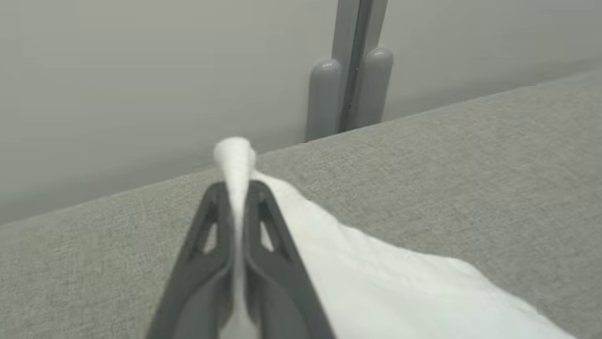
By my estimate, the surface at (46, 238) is 8 inches from the camera.
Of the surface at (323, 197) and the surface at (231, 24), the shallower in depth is the surface at (323, 197).
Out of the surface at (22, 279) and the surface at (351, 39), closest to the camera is the surface at (22, 279).
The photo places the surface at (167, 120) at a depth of 19 inches.
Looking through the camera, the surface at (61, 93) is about 17 inches away.
